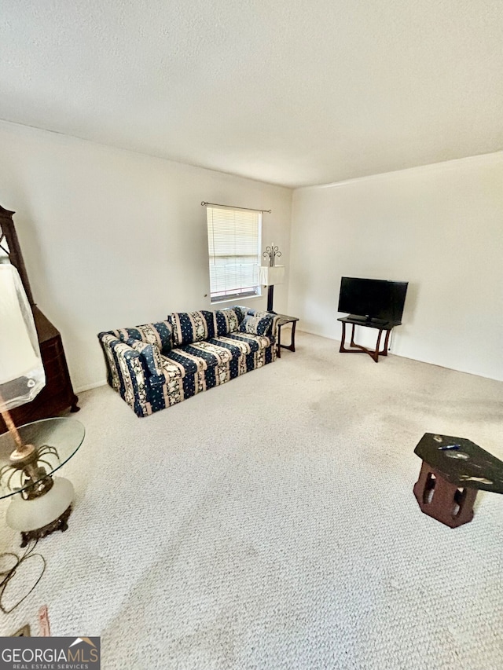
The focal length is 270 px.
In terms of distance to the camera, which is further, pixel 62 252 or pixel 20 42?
pixel 62 252

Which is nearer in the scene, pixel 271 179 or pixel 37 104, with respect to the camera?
pixel 37 104

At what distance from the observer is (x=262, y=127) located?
2189mm

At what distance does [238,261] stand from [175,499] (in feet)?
11.1

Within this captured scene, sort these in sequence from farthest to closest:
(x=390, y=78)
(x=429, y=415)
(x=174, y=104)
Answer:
(x=429, y=415), (x=174, y=104), (x=390, y=78)

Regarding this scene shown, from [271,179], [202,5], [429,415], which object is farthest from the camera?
[271,179]

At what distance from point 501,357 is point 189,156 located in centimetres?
427

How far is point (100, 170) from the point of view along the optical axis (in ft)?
8.72

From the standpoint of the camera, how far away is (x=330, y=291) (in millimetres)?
4605

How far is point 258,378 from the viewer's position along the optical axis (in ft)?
10.7

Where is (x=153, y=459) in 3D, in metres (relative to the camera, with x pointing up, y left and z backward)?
(-0.94, 0.73, -2.02)

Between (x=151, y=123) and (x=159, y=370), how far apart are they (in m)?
2.06

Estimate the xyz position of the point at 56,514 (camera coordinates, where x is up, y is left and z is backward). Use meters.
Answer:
(-0.99, 1.07, -1.47)

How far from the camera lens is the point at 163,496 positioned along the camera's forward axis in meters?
1.72

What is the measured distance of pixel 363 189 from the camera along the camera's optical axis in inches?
152

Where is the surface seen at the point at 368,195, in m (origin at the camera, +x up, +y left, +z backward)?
(1.98, -1.67, -3.83)

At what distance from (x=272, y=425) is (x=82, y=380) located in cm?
214

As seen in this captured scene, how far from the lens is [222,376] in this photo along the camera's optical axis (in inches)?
123

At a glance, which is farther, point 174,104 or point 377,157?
point 377,157

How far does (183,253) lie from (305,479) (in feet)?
9.54

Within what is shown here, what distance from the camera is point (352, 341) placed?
4.14m

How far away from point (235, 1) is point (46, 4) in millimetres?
752

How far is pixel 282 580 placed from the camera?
1.29 m
